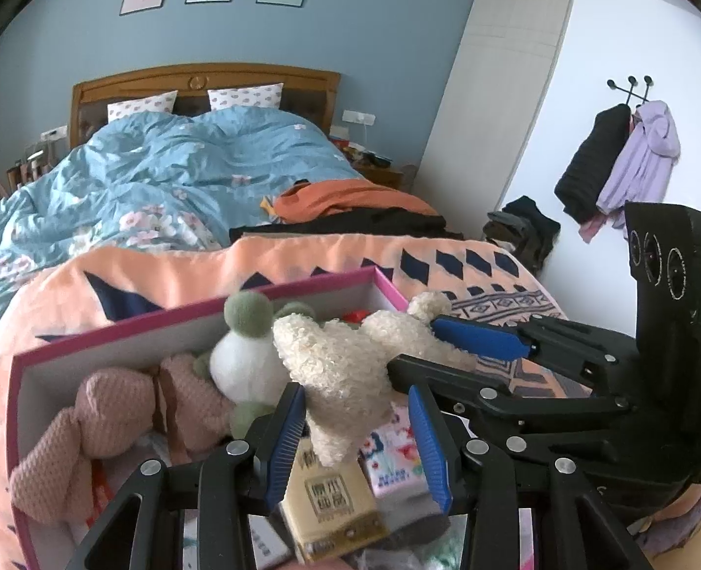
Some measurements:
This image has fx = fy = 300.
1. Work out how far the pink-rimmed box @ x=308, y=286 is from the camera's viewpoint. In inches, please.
8.5 inches
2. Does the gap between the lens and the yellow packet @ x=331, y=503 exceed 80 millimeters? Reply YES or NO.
YES
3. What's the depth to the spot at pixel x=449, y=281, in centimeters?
45.8 centimeters
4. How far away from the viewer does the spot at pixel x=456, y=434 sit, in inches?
3.2 inches
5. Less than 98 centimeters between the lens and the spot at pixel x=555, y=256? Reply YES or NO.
NO
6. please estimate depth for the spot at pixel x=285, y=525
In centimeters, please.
12.7 centimeters
